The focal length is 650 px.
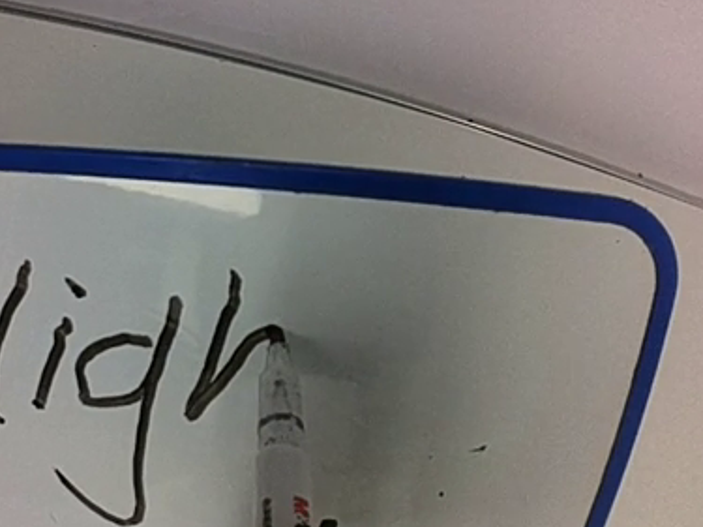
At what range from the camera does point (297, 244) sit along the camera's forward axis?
0.141 metres

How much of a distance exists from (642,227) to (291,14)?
430mm

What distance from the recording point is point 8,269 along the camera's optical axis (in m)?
0.137

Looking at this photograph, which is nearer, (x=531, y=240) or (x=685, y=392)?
(x=531, y=240)

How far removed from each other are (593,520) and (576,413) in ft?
0.126

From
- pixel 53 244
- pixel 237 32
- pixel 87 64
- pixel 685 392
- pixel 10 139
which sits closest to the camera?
pixel 53 244

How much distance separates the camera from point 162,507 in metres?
0.156

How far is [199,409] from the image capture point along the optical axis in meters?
0.149

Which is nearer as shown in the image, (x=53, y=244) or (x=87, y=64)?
(x=53, y=244)

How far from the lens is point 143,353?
0.145 meters

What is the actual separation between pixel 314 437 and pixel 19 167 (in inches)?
3.73

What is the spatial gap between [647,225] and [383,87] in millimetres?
418

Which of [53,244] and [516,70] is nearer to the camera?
[53,244]

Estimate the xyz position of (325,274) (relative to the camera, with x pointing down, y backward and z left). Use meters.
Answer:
(0.002, -0.143, 0.006)

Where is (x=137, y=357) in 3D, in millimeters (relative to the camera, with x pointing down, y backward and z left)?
(22, -145, 50)

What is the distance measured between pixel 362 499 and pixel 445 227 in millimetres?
73

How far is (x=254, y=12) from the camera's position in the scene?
51.8 cm

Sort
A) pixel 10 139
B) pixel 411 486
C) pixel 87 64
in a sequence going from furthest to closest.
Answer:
pixel 87 64 > pixel 10 139 > pixel 411 486

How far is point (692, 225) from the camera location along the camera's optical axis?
460 millimetres

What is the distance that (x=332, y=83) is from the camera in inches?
21.46

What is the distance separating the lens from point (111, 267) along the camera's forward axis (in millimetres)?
139

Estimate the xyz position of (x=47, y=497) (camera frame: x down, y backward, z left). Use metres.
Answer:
(0.065, -0.154, 0.081)

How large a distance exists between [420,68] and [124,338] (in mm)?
425
